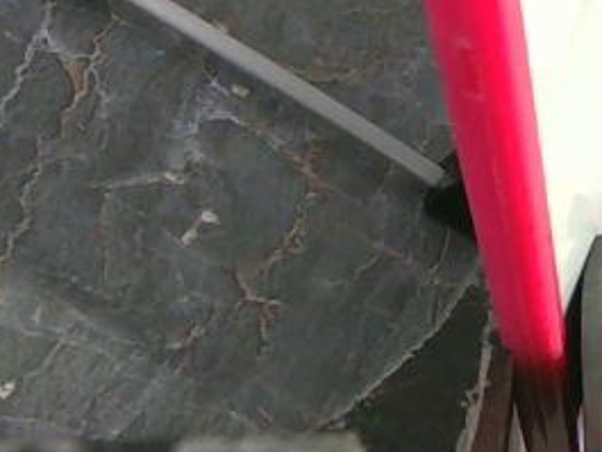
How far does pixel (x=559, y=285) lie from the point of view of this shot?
Approximately 0.098 meters.

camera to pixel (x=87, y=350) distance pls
Maybe 0.173 meters.

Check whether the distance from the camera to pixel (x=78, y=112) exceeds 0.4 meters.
No

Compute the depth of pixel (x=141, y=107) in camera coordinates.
That's 0.198 meters.

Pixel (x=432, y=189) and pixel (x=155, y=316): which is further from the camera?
Pixel (x=432, y=189) is deeper.

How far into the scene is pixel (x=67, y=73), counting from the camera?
It's 0.194 meters away.

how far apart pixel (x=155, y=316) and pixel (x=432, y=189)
It comes to 0.070 meters.

